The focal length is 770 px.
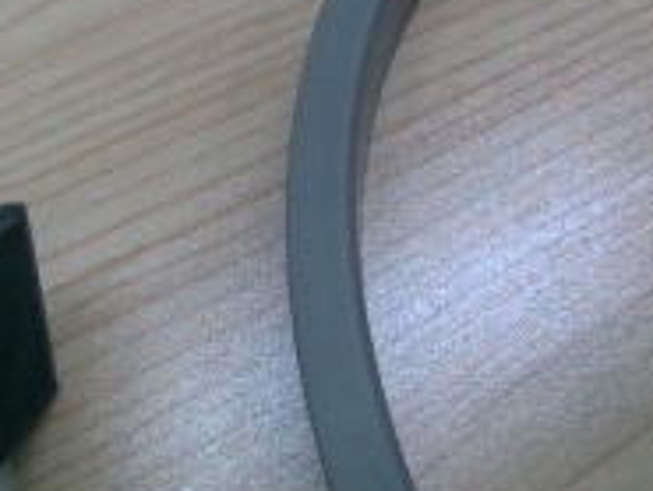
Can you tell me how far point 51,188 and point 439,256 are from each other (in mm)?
54

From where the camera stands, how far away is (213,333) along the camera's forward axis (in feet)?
0.325

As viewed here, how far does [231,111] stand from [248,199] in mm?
15

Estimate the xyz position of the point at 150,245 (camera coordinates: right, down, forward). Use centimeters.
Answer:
(-2.3, 0.0, 10.4)

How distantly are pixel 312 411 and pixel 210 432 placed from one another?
2.5 cm

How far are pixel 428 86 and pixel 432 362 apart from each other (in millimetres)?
41

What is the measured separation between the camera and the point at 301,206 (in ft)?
0.264

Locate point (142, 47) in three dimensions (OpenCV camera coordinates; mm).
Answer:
(-27, -30, 117)

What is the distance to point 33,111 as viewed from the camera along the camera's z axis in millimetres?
113

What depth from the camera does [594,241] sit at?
0.102 m

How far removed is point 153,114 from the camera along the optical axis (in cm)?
11.2

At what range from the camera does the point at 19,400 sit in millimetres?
82

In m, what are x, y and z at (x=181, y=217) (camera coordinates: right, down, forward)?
(-0.019, -0.004, 0.106)

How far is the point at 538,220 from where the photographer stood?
0.103 m

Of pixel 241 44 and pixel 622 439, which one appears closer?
pixel 622 439

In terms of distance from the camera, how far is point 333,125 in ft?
0.283

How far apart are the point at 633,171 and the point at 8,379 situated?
8.3 centimetres

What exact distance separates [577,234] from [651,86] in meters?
0.028

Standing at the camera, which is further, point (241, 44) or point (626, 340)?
point (241, 44)

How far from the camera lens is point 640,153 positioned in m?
0.106
